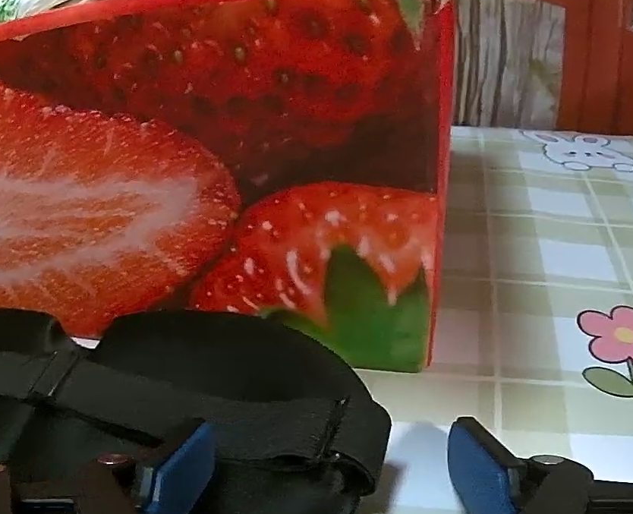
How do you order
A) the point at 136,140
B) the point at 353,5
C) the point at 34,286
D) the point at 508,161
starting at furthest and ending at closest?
the point at 508,161 → the point at 34,286 → the point at 136,140 → the point at 353,5

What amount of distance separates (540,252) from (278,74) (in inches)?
6.76

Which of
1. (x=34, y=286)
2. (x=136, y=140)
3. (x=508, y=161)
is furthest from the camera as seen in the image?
(x=508, y=161)

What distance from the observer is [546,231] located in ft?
0.92

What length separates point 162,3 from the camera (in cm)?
14.2

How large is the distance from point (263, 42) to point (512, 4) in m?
0.40

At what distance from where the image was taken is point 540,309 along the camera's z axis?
224mm

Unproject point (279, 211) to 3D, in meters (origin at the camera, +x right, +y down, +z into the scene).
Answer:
(-0.011, -0.014, 0.171)

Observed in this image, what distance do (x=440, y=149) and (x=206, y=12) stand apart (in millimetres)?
74

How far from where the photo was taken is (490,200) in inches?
12.29

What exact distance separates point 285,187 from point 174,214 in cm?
3.9

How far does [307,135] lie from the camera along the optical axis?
15.6 cm

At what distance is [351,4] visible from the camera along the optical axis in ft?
0.44

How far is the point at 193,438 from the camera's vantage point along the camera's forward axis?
0.12m

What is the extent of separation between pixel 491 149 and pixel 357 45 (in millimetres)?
272

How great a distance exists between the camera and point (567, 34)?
0.45m

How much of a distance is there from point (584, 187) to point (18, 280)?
31.6cm

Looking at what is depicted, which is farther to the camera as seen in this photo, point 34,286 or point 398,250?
point 34,286

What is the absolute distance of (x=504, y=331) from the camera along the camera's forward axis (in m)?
0.21

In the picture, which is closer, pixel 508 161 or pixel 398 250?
pixel 398 250

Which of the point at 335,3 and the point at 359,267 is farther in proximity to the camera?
the point at 359,267

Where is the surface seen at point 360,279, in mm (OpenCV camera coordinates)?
(14, 7, 178)

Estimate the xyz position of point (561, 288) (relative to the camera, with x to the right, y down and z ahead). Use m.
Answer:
(0.109, 0.013, 0.235)
